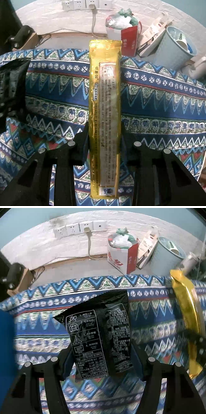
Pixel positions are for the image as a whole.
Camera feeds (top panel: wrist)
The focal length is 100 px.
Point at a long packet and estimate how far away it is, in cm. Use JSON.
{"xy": [105, 109], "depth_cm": 8.9}
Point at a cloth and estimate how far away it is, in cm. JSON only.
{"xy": [157, 109], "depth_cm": 15.8}
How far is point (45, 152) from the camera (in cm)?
6.1
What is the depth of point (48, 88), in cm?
16.6
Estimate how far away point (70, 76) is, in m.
0.166
